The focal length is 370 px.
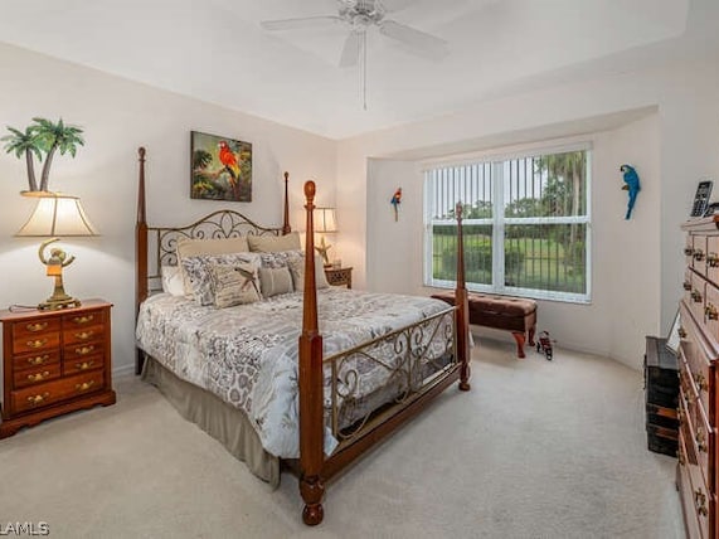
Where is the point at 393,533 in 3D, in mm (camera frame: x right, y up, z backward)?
(145, -1123, -1573)

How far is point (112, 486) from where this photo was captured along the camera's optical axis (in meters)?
1.88

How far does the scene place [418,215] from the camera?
17.6 feet

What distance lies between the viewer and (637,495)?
1.78m

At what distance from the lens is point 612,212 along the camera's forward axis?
3755mm

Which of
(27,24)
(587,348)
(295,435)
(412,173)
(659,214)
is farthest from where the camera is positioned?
(412,173)

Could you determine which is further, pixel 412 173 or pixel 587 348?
pixel 412 173

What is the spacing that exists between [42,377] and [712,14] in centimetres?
494

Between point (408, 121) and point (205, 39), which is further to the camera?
point (408, 121)

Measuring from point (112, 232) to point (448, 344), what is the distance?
303 cm

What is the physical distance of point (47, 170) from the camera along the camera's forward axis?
110 inches

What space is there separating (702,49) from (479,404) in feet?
10.3

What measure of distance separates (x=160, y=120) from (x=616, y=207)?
4537 mm

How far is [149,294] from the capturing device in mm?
3431

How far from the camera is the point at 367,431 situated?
203 centimetres

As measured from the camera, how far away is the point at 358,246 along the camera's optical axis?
518 cm

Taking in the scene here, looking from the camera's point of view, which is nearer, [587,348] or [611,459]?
[611,459]

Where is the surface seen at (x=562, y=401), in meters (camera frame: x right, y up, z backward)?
(1.56, -1.01, -2.83)

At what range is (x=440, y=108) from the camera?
409 cm

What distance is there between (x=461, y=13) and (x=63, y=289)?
11.3ft

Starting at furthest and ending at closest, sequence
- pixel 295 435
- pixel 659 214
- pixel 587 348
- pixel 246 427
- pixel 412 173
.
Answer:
1. pixel 412 173
2. pixel 587 348
3. pixel 659 214
4. pixel 246 427
5. pixel 295 435

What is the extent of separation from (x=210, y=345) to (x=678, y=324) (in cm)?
281

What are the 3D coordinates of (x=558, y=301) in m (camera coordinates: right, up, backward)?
(2.25, -0.36, -4.16)
